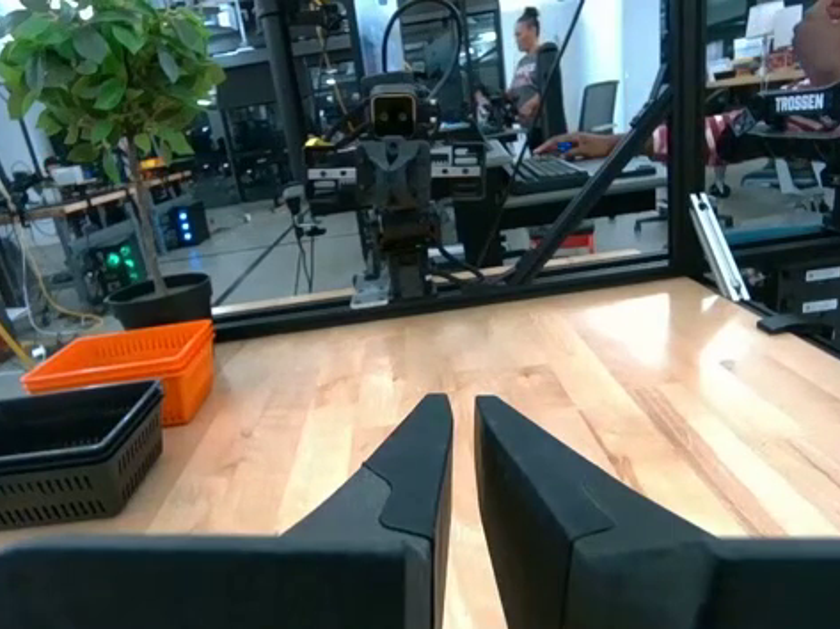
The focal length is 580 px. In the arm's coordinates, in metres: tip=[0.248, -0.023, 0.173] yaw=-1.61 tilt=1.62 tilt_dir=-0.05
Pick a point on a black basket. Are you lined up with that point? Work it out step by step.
Black basket: pixel (43, 462)
Spot straight below the gripper: below the image
Error right in the image ≈ -0.282 m
Error up in the image ≈ 0.250 m
Image right, in the arm's axes = (cos(yaw), sin(yaw)) = (cos(-1.61), sin(-1.61)) = (-0.039, -0.999)
Image up, in the arm's axes = (-sin(yaw), cos(yaw)) = (0.999, -0.039)
Move = error right · image right + error up · image up = -0.282 · (-0.039, -0.999) + 0.250 · (0.999, -0.039) = (0.261, 0.272) m
Goal = tip + move = (0.248, -0.023) + (0.261, 0.272) = (0.509, 0.249) m
Length of the move = √(0.261² + 0.272²) = 0.377 m
Lined up (within 0.02 m)? 0.377 ≥ 0.02, so no
